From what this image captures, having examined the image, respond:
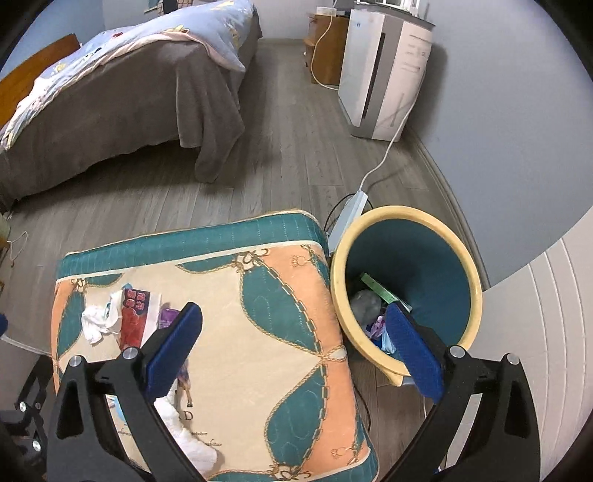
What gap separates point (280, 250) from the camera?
316 millimetres

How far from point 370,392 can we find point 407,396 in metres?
0.10

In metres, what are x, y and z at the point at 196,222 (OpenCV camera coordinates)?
(-0.281, -0.058, 0.619)

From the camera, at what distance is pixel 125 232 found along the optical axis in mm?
590

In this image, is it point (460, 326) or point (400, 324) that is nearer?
point (400, 324)

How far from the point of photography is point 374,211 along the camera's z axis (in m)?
0.32

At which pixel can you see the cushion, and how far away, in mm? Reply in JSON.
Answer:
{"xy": [259, 333], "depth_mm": 261}

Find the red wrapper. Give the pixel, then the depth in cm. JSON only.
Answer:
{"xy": [135, 315], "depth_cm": 23.6}

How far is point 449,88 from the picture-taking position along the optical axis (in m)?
0.52

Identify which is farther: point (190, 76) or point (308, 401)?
point (190, 76)

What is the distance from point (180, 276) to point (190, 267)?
2.1 cm

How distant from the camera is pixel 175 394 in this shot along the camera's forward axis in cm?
21.6

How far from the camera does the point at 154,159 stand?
0.76 meters

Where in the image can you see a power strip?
(348,215)

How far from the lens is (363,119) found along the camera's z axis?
0.80 metres

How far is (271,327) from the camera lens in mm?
265

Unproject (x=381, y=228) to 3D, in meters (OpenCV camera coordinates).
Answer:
(0.140, -0.022, 0.345)

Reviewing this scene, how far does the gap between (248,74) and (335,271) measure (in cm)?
161.3

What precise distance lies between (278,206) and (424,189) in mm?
556

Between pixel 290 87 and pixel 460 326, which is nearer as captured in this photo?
pixel 460 326

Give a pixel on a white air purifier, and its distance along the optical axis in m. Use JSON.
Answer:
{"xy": [381, 74], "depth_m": 0.614}
